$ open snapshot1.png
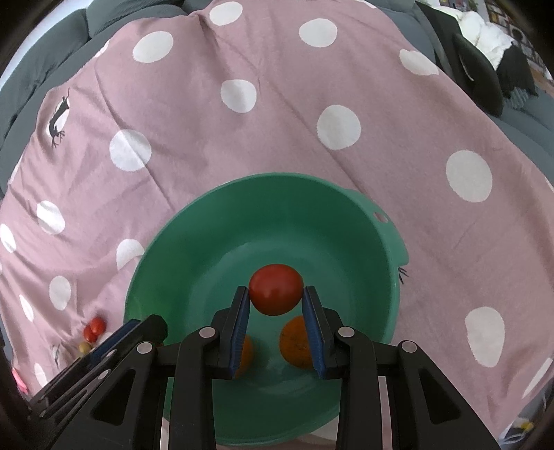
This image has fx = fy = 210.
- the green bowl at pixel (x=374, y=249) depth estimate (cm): 12.1
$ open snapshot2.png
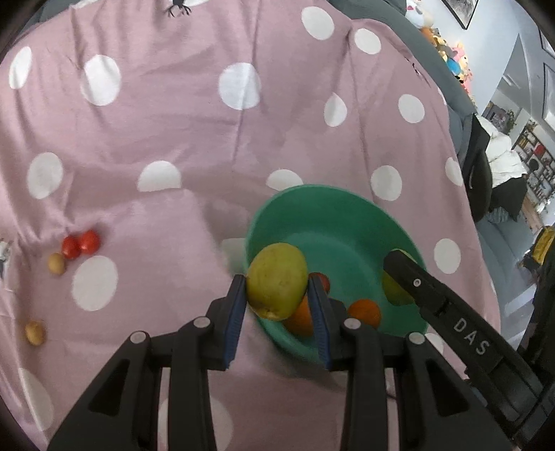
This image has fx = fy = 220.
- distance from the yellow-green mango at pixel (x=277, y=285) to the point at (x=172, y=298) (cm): 14.7
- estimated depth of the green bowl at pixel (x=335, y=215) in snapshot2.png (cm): 27.2
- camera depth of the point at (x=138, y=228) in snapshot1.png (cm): 30.4
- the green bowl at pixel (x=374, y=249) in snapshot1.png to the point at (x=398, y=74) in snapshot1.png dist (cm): 27.7
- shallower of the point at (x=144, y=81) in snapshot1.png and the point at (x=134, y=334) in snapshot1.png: point at (x=134, y=334) in snapshot1.png
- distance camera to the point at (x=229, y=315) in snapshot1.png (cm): 8.9
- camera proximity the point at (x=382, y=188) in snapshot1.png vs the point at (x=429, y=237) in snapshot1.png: point at (x=429, y=237) in snapshot1.png
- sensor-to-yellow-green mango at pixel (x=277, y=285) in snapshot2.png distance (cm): 10.5
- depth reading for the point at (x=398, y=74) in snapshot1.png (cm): 20.1
